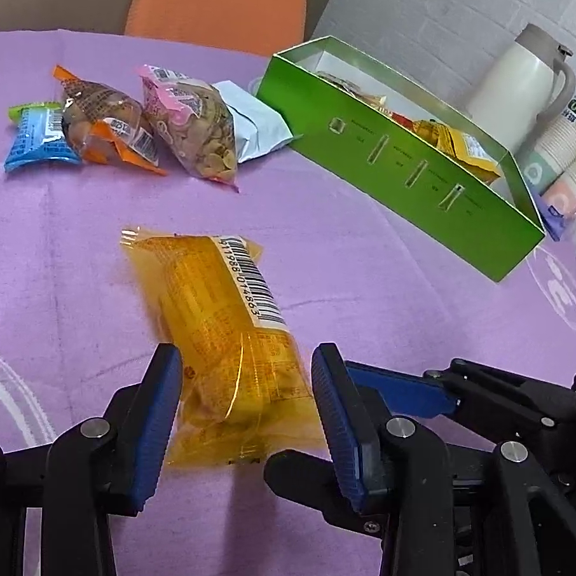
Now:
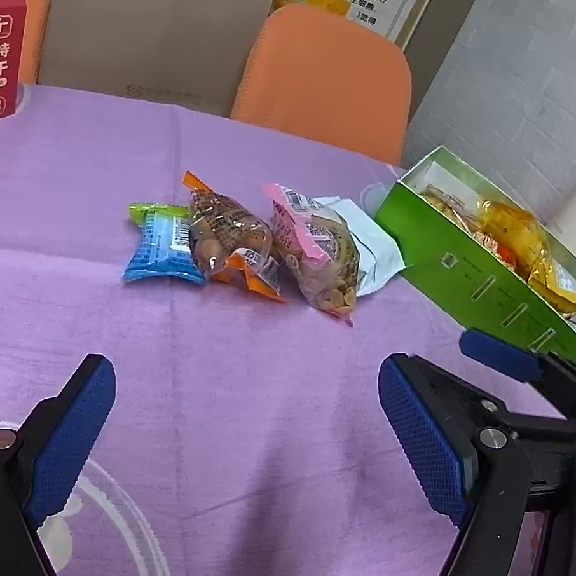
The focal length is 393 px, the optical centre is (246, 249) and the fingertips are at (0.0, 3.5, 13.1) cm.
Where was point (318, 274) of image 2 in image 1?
[187, 133]
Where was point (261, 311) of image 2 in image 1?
[142, 184]
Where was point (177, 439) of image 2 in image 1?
[57, 308]
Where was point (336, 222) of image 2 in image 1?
[205, 88]
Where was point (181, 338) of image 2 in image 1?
[60, 214]
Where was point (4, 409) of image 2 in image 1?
out of view
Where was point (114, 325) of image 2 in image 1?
out of view
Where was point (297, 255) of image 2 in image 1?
[165, 119]
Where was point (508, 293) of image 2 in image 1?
[406, 152]
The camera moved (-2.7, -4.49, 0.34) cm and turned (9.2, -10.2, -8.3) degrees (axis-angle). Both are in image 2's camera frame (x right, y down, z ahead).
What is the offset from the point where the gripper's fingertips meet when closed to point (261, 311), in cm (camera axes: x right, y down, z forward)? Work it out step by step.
In image 1: (142, 184)
Lens distortion: small
Corrected for the turn = (142, 184) rotated by (-9.2, 10.2, 8.3) degrees = (221, 240)
Shift in y = 240 - 311 = -71 px
Pixels from centre = 240 - 249 = -9 px
Depth = (focal length * move down - pixels from centre * move ahead) / shift = (393 * (-4.49) - (-9) * 0.34) / (-71) = (-1764.57 - (-3.06)) / (-71) = -1761.51 / (-71) = 24.8 cm
Right of the camera = (x - centre x) * depth / focal length = (261 - 246) * 24.8 / 393 = 0.9 cm
Down from the camera = (y - centre y) * depth / focal length = (311 - 249) * 24.8 / 393 = 3.9 cm
From the fingertips = (right, down, depth) - fingertips = (0.9, 3.9, 24.8) - (0.0, 3.5, 13.1) = (0.9, 0.4, 11.7) cm
Would the fingertips close on that exact spot? no
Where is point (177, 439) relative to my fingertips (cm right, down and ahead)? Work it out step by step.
In image 1: (57, 308)
Lens distortion: too large to triangulate
Depth by eye ≈ 16.3 cm
Right of the camera ≈ -3.2 cm
Down from the camera ≈ 8.7 cm
From the fingertips = (right, down, depth) - fingertips = (-3.2, 8.7, 16.3) - (0.0, 3.5, 13.1) = (-3.2, 5.2, 3.2) cm
Would the fingertips close on that exact spot? no
